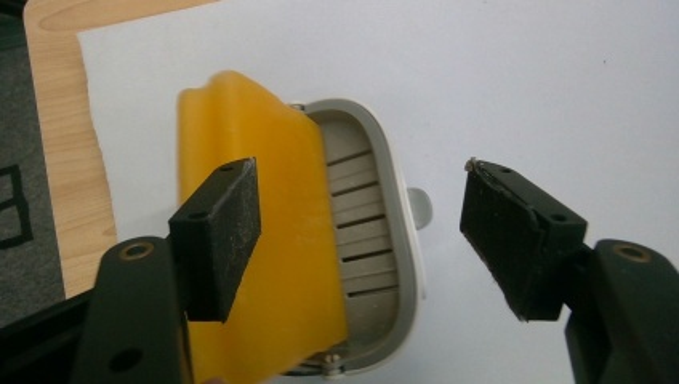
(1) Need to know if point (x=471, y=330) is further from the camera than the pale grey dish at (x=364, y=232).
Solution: yes
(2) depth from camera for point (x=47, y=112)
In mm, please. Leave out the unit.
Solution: 230
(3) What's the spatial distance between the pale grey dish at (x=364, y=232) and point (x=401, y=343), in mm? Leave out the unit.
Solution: 53
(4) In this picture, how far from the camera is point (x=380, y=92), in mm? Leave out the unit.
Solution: 237
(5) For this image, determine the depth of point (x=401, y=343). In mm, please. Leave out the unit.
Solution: 155
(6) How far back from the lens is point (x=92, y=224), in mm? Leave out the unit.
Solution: 215
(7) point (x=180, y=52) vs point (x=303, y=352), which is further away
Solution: point (x=180, y=52)
